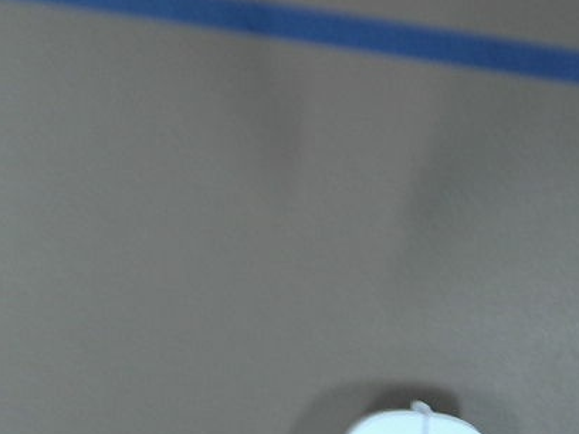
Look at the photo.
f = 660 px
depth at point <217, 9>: 19 centimeters.
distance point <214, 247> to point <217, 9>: 7 centimeters.
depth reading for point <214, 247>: 21 centimeters.
